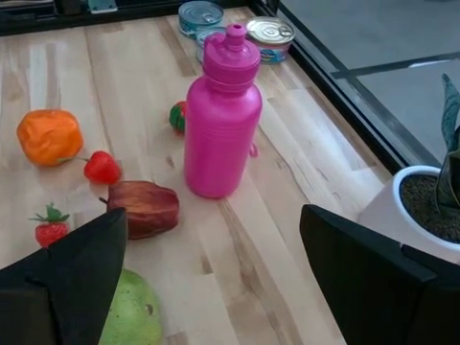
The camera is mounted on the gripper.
Input: To place a cup beside the orange pepper-like fruit at (50, 135) on the side away from the green pear, should it go right or left of the orange pepper-like fruit at (50, 135) in the image?
Output: Left
Input: In the camera view, does sliding the orange pepper-like fruit at (50, 135) toward the green pear mean moving it right or left?
Output: Right
Input: Assuming the orange pepper-like fruit at (50, 135) and the green pear were identical in real size, which would cover fewer pixels, the orange pepper-like fruit at (50, 135) or the green pear?
Output: The orange pepper-like fruit
Input: If a horizontal line swept up the image from its bottom edge, which would it touch first, the bottle at (224, 97) or the green pear?
Output: The green pear
